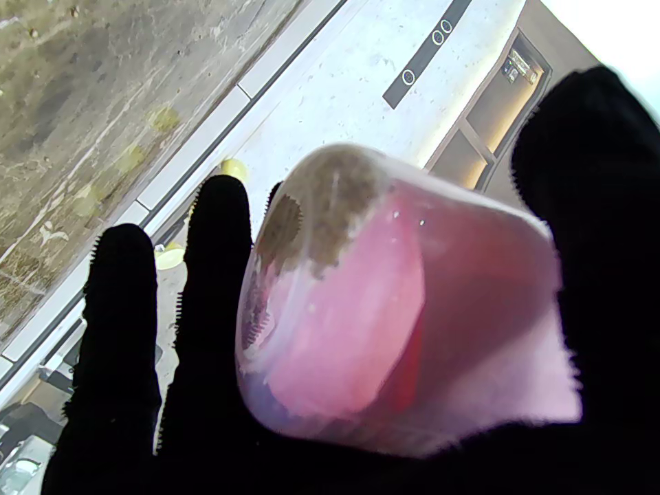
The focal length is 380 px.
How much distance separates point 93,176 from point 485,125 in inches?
31.46

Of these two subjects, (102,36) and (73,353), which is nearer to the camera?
(102,36)

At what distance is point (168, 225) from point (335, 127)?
329 millimetres

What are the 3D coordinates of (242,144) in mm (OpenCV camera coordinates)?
(-138, -161, 579)

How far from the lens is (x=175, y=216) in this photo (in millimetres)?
525

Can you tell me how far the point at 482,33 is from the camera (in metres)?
0.852

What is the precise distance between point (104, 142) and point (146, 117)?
0.166ft

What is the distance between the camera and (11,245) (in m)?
0.218

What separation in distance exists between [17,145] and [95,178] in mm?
122

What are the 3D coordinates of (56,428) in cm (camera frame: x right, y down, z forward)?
(-34.3, 22.8, 44.4)

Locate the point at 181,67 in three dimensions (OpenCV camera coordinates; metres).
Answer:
(-0.113, -0.137, 0.276)

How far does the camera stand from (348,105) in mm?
676

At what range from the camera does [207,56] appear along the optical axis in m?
0.314

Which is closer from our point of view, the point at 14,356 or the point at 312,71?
the point at 14,356

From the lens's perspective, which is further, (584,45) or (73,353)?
(584,45)

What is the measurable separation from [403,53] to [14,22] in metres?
0.739

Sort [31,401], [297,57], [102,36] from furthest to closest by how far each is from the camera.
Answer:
[297,57], [31,401], [102,36]

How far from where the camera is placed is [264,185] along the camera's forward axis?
23.39 inches

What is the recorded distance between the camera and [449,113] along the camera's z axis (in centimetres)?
79.3

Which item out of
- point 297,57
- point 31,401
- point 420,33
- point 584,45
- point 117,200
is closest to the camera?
point 117,200

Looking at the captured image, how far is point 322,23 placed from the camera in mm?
653

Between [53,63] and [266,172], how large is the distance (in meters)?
0.456

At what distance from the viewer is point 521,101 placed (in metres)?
0.903
